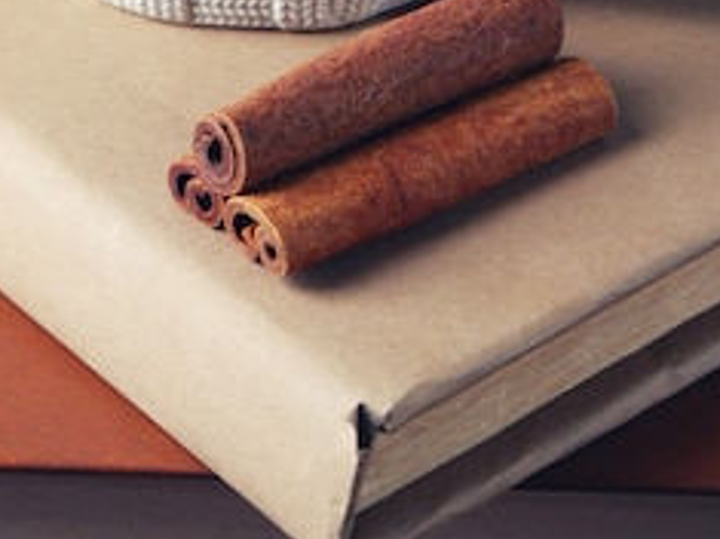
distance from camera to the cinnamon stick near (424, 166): 54.7cm
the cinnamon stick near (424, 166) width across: 1.3cm
